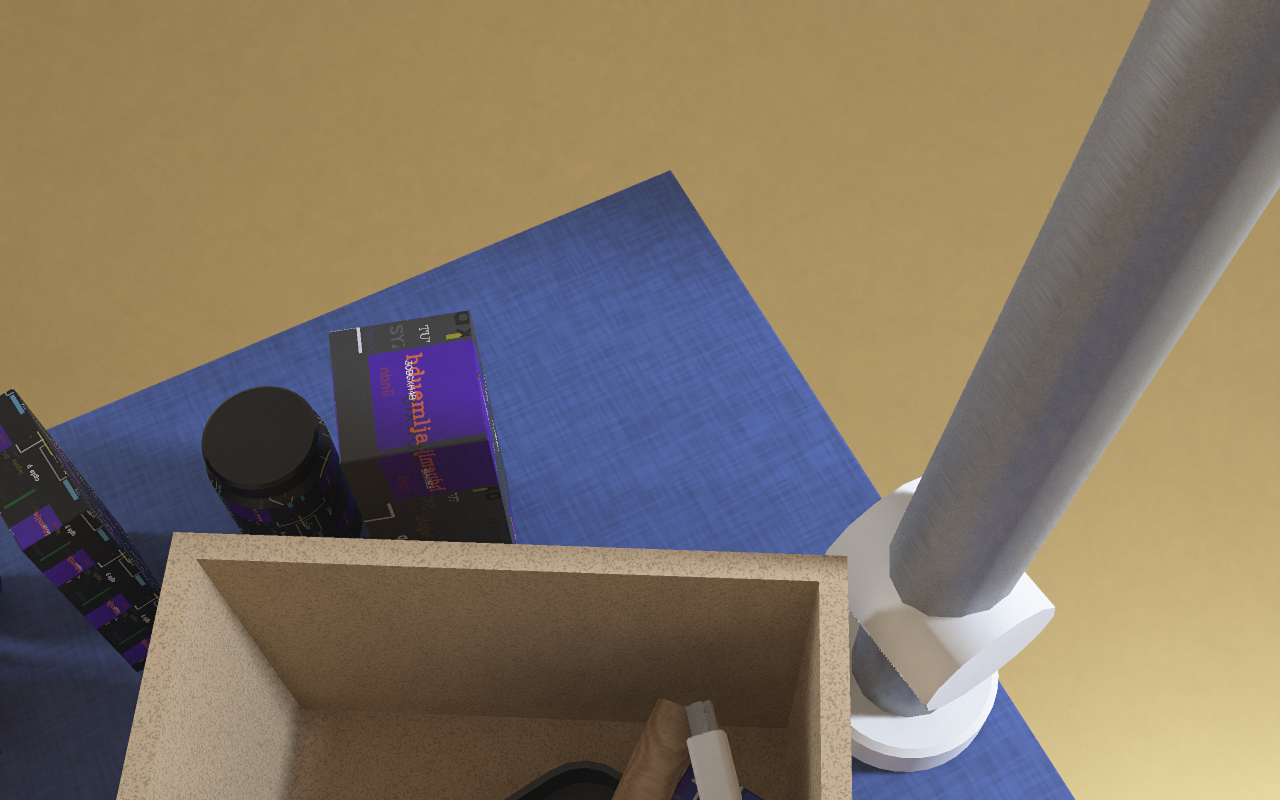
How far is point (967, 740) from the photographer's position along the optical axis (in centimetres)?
81.9

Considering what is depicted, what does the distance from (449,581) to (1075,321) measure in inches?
12.07

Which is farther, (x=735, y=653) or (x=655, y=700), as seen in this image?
(x=655, y=700)

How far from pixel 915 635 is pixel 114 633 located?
43.4 centimetres

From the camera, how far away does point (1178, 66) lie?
424mm

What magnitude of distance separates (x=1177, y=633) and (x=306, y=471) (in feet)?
4.174

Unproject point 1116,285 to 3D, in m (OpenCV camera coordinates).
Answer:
(0.154, -0.037, 0.490)

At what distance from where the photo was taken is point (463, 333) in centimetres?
75.3

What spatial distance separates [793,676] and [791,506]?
166 mm

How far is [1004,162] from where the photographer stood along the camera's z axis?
2.102m

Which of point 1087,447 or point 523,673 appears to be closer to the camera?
point 1087,447

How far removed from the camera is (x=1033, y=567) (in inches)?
71.25

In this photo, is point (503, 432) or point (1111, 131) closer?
point (1111, 131)

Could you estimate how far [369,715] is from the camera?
2.816 ft

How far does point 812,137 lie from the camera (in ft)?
6.989

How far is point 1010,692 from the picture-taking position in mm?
1736

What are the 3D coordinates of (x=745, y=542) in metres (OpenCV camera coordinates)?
(0.063, 0.085, 0.908)
